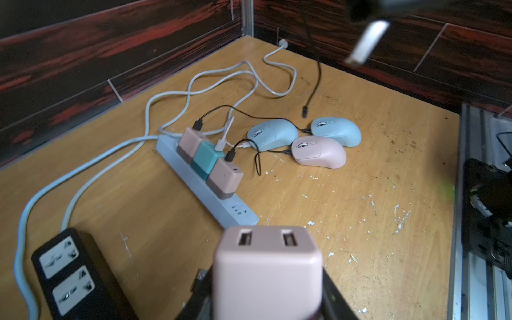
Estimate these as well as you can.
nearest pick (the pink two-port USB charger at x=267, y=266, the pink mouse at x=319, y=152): pink two-port USB charger
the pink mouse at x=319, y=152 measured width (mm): 54
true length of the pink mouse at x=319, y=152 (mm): 105
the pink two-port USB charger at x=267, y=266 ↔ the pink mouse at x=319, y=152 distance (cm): 29
